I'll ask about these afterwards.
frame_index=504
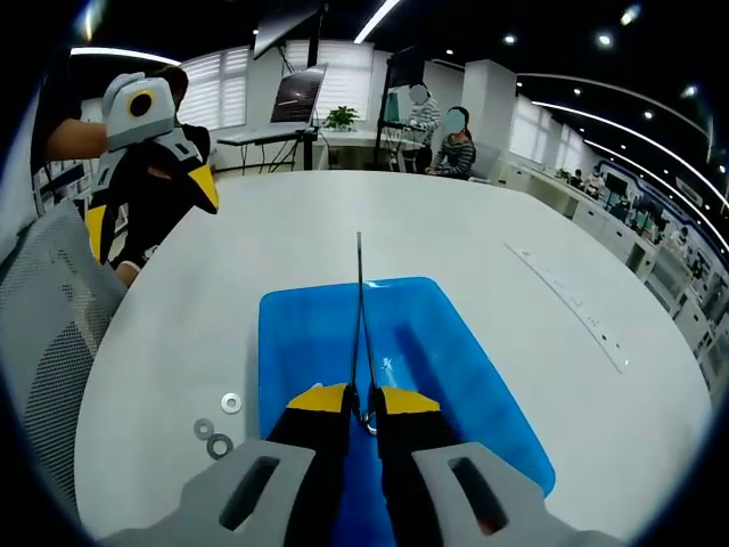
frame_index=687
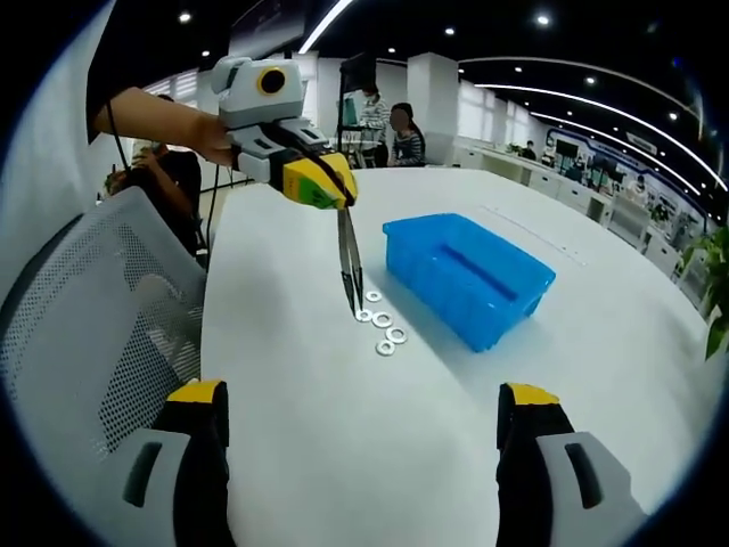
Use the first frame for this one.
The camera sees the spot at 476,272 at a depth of 11.2 inches.
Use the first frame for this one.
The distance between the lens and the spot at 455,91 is 129.4 inches.
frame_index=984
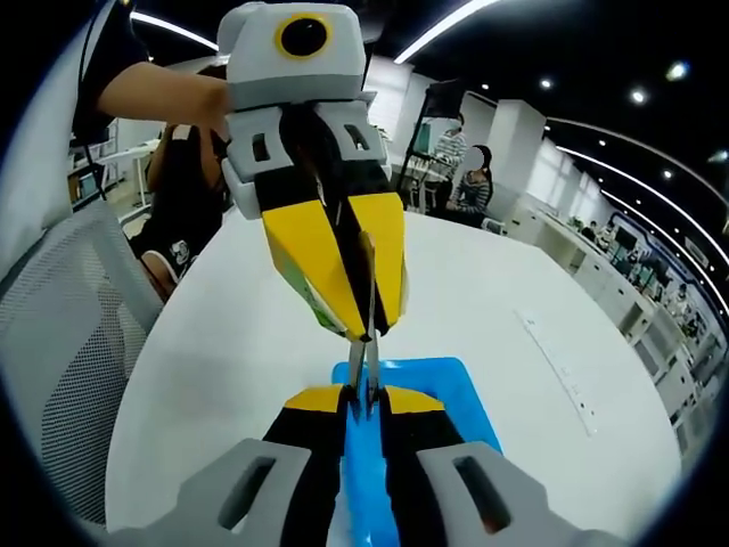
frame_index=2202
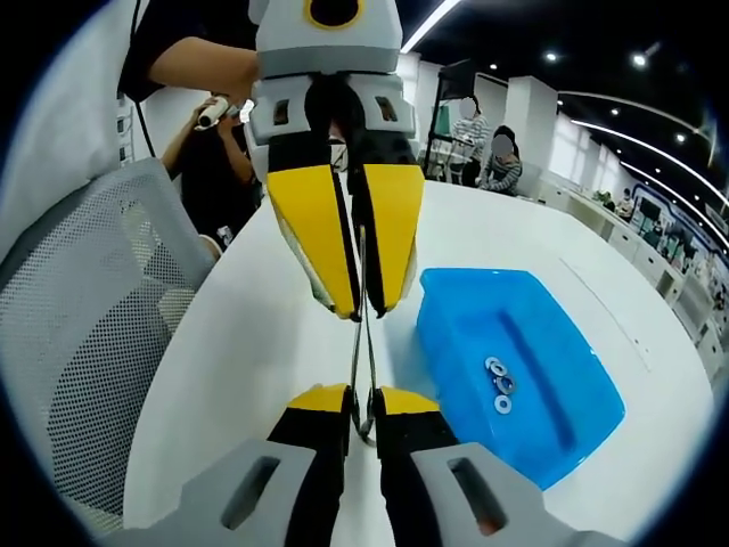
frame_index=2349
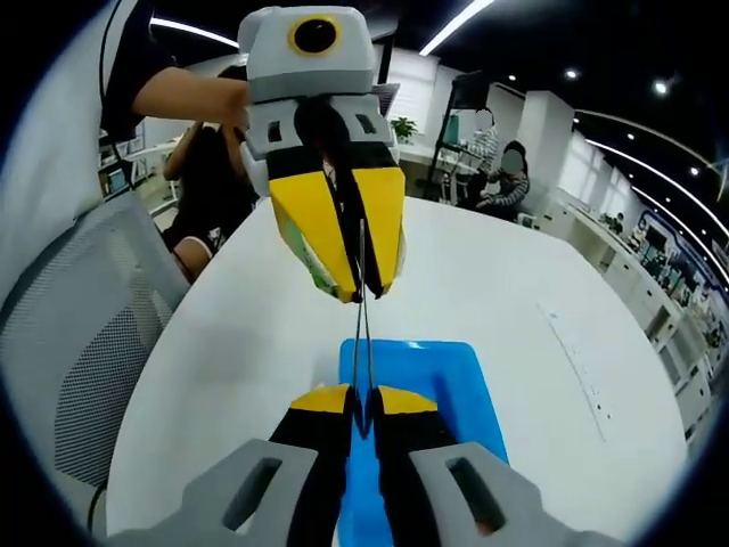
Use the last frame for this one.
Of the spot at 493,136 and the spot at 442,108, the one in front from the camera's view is the spot at 493,136.
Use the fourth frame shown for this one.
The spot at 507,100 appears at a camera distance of 110.5 inches.
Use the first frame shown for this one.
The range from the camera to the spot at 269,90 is 113.8 inches.
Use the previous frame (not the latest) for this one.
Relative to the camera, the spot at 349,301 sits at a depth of 2.4 inches.
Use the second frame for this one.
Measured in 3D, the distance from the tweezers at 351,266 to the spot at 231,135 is 6.0 inches.
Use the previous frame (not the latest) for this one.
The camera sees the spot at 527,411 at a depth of 5.1 inches.
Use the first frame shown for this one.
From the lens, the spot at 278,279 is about 9.3 inches away.
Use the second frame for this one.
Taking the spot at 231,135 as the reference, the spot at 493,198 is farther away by 17.2 inches.
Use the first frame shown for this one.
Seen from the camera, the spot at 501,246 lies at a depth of 14.0 inches.
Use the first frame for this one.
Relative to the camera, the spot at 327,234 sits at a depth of 12.8 inches.
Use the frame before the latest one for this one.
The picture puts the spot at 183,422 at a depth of 4.0 inches.
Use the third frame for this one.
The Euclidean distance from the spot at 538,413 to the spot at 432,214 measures 82.4 inches.
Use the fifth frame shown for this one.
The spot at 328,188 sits 3.0 inches from the camera.
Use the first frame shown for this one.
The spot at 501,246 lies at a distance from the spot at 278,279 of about 13.6 inches.
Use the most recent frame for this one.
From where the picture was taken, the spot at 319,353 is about 9.2 inches away.
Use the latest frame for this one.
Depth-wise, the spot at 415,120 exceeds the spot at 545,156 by 28.6 inches.
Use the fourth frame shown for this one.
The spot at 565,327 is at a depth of 5.6 inches.
